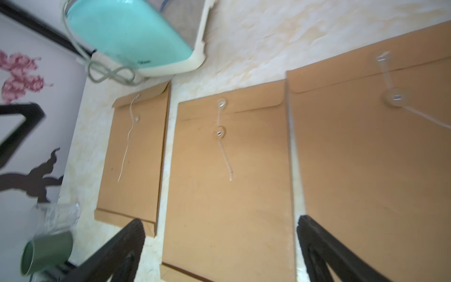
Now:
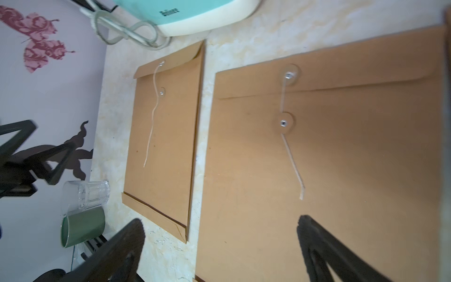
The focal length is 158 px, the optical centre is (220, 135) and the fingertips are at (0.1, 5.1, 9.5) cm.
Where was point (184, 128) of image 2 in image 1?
[155, 144]
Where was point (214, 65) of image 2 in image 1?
[177, 98]
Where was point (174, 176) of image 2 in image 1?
[146, 183]
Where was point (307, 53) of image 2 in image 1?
[231, 91]
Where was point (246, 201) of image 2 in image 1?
[199, 190]
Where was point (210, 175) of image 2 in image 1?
[174, 177]
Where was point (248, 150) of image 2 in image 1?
[199, 153]
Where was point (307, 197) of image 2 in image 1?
[234, 178]
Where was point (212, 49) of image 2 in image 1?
[175, 87]
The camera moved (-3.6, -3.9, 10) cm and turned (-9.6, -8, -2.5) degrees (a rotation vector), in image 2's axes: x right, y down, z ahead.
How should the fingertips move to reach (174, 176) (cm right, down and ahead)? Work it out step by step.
Match in image 1: (146, 183)
Lens distortion: small
Without the rotation = (146, 183) rotated by (9.6, 8, 2.5) degrees = (172, 151)
Shift in y = 151 - 176 = -25 px
Pixels from centre = 151 - 135 = 16 px
Depth = (focal length · move down - pixels from centre · move ahead) / shift = (158 · (-3.9) - 16 · 10) / (-25) = (-616.2 - 160) / (-25) = -776.2 / (-25) = 31.0 cm
Right of the camera ≈ -8.9 cm
Down from the camera ≈ 7.5 cm
From the fingertips = (right, down, depth) - fingertips = (-8.9, 7.5, 31.0) - (0.1, 5.1, 9.5) = (-9.0, 2.4, 21.5) cm
Between the fingers? no
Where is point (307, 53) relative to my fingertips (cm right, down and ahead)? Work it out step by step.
Match in image 1: (231, 91)
Lens distortion: small
Without the rotation = (231, 91) rotated by (9.6, 8, 2.5) degrees = (258, 61)
Shift in x = 258 - 307 = -49 px
Pixels from centre = 258 - 220 = 38 px
Depth = (focal length · move right - pixels from centre · move ahead) / shift = (158 · (-3.6) - 38 · 10) / (-49) = (-568.8 - 380) / (-49) = -948.8 / (-49) = 19.4 cm
Right of the camera ≈ 10.7 cm
Down from the camera ≈ -9.4 cm
From the fingertips = (right, down, depth) - fingertips = (10.7, -9.4, 19.4) - (0.1, 5.1, 9.5) = (10.6, -14.5, 9.9) cm
Between the fingers? no
